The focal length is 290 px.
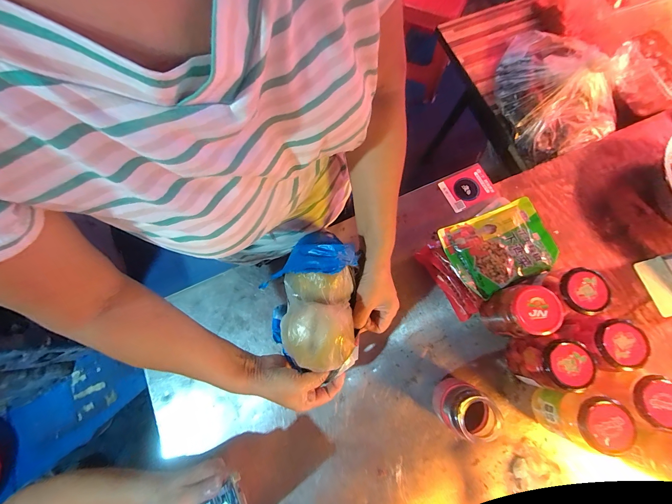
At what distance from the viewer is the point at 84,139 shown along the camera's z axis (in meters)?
0.162

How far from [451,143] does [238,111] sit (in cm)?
134.6

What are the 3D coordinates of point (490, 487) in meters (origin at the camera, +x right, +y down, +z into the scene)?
(0.254, 0.387, 0.478)

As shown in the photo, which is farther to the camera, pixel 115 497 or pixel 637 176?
pixel 637 176

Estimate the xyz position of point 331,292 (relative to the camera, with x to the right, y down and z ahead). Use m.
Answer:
(-0.006, 0.052, 0.373)

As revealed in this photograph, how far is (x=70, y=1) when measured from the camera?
5.02 inches

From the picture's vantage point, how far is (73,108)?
14.9cm

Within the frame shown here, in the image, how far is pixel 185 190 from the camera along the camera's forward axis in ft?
0.719

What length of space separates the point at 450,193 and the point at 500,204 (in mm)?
97

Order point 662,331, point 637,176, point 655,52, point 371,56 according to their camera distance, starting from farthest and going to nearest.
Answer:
point 655,52 → point 637,176 → point 662,331 → point 371,56

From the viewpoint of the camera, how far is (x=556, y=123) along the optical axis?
2.254 feet

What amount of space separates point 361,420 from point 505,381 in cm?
27.3

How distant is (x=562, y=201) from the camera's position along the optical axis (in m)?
0.642

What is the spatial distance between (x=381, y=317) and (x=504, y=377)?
0.975 feet

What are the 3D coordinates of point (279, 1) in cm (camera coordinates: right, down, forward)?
(-3.2, -14.1, 16.3)

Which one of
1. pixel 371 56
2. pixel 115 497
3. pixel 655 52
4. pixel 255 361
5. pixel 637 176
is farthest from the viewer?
pixel 655 52

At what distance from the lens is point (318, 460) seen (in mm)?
494

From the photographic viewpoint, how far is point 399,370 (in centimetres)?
53.0

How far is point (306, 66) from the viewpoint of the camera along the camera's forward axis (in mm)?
203

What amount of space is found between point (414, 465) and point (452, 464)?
6.4 centimetres

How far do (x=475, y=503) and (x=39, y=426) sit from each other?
65.15 inches

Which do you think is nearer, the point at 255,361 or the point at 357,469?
the point at 255,361

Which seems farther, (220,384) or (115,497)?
(115,497)
